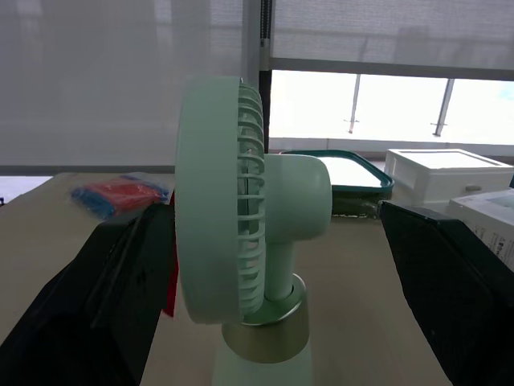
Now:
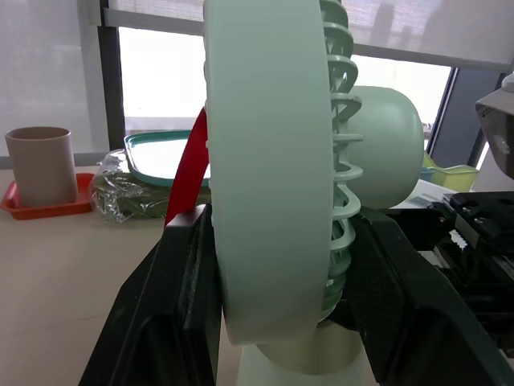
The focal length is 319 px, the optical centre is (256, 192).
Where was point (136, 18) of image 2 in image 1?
[291, 62]
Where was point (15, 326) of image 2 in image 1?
hidden
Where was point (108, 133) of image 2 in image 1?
hidden
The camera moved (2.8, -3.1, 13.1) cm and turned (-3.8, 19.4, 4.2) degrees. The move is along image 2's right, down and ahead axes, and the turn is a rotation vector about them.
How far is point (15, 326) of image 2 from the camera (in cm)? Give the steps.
Match in image 1: hidden, so can't triangulate
Depth by eye ≈ 24.7 cm
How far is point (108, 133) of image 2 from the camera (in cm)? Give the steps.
Match in image 1: hidden, so can't triangulate
Depth by eye ≈ 66.5 cm
